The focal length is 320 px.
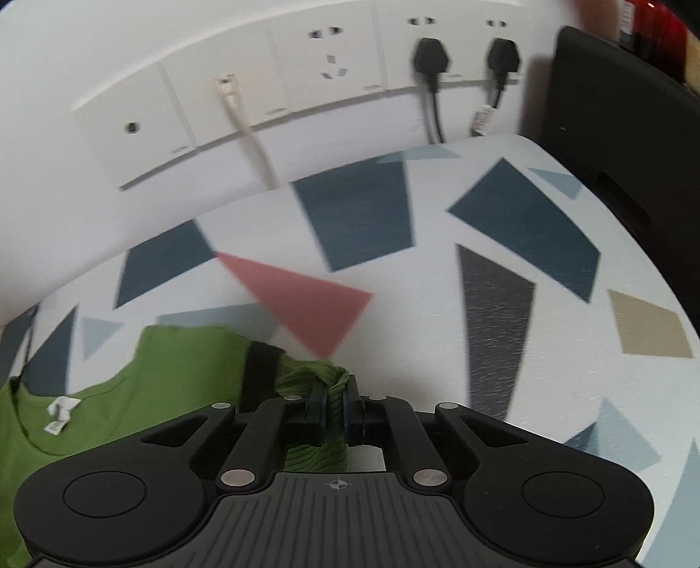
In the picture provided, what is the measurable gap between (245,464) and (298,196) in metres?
0.24

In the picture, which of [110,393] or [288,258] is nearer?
[110,393]

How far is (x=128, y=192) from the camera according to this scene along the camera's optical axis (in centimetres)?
24.6

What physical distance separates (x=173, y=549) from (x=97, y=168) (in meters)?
0.30

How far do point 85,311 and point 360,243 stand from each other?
262 mm

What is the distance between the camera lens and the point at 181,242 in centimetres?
26.6

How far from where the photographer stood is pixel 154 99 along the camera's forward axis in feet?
0.62

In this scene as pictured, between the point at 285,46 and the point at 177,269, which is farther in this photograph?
the point at 177,269

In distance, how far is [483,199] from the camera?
0.23 m

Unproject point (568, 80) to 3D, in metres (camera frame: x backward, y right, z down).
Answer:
(-0.191, 0.222, -0.210)

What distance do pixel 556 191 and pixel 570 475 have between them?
0.27m

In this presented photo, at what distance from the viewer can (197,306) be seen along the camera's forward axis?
222 millimetres

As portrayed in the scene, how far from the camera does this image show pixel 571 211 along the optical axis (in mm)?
213

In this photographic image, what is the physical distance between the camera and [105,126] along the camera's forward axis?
0.619 ft

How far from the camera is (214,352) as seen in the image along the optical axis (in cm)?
16.8

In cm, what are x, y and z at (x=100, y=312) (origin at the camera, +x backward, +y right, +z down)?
(-24.1, -21.1, 0.8)

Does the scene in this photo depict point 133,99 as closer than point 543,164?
Yes

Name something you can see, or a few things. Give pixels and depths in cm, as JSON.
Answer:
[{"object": "geometric-patterned table", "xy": [503, 306], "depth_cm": 18.1}]
